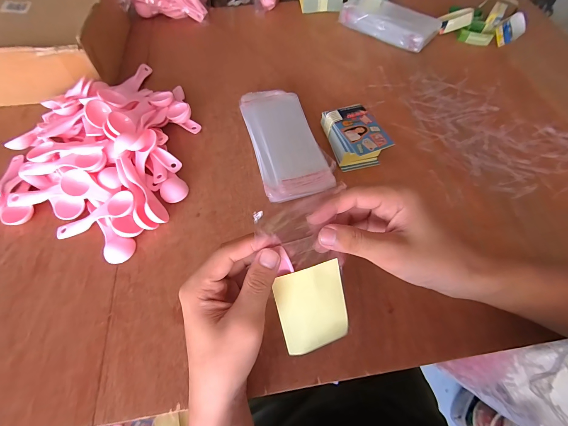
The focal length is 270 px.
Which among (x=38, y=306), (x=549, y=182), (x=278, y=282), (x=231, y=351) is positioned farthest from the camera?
(x=549, y=182)

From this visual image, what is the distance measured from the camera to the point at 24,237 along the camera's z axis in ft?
1.148

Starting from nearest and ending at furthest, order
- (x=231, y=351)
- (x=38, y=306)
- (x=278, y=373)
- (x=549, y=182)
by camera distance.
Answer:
(x=231, y=351)
(x=278, y=373)
(x=38, y=306)
(x=549, y=182)

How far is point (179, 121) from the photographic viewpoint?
0.435m

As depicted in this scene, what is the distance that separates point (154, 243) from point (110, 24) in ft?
1.480

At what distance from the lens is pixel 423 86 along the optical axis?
0.498 metres

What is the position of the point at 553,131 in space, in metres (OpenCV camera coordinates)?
(0.435, -0.131, 0.438)

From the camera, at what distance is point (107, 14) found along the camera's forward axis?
0.496 m

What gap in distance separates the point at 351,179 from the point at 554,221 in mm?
272

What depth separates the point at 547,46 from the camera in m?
0.560

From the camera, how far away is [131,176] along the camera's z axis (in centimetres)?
36.1

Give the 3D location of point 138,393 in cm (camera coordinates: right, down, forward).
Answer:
(-14.4, 17.8, 26.8)

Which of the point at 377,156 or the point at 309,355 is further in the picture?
the point at 377,156

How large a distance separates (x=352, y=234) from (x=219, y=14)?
0.690 meters

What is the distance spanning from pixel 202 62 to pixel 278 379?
565 mm

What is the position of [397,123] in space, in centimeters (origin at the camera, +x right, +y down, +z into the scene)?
(18.9, -14.8, 45.1)

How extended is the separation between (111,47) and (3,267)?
0.416 metres

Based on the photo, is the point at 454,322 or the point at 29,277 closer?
the point at 454,322

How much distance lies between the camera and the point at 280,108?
1.446 feet

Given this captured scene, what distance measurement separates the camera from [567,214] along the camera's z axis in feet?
1.224

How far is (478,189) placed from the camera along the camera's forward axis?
0.388 meters

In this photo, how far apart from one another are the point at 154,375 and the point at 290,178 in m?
0.271
